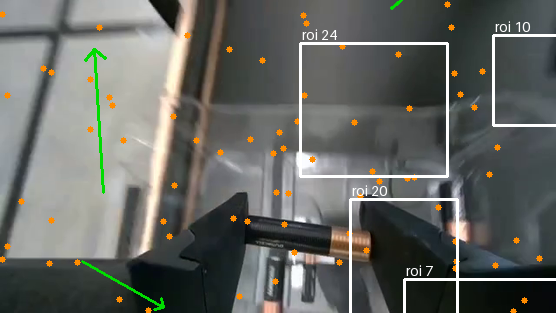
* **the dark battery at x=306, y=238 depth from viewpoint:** 9 centimetres
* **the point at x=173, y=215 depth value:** 26 centimetres
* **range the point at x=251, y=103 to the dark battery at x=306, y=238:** 22 centimetres
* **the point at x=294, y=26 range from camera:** 31 centimetres
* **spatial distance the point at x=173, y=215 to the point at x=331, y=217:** 15 centimetres
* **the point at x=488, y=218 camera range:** 23 centimetres
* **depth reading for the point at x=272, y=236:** 9 centimetres
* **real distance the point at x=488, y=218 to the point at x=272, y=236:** 22 centimetres
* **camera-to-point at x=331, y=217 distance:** 25 centimetres
